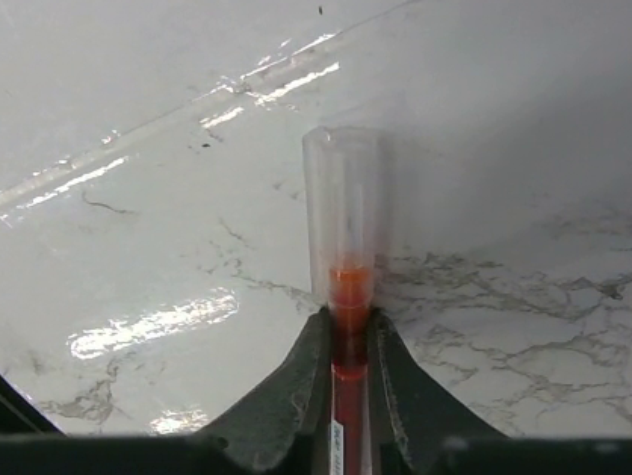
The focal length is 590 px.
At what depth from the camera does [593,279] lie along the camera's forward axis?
0.129 meters

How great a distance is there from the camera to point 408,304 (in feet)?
0.472

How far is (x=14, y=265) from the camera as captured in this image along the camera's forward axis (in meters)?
0.163

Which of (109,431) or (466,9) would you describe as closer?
(466,9)

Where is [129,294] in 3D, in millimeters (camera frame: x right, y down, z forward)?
(-49, 15, 161)

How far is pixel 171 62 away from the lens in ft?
0.394

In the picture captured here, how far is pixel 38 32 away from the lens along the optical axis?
12.2 centimetres

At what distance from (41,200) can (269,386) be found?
8.4 cm

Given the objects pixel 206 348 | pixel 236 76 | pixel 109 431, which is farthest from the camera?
pixel 109 431

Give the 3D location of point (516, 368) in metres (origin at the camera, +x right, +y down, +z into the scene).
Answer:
(0.052, 0.034, 0.149)

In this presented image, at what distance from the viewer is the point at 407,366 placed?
0.105 meters

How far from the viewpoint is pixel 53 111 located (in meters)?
0.132

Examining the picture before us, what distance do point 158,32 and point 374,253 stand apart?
0.065 m

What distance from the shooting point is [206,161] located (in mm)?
132

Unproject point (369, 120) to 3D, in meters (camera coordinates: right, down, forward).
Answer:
(0.011, -0.023, 0.118)

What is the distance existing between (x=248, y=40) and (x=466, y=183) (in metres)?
0.052

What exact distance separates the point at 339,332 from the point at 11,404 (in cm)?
13.1

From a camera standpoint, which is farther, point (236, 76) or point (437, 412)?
point (236, 76)

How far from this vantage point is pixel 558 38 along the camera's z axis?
4.02 inches

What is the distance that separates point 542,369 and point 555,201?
5.0 centimetres

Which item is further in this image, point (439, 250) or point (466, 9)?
point (439, 250)

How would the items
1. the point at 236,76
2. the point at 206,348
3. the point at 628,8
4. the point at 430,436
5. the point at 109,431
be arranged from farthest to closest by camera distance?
the point at 109,431, the point at 206,348, the point at 236,76, the point at 628,8, the point at 430,436

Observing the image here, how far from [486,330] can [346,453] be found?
56 millimetres
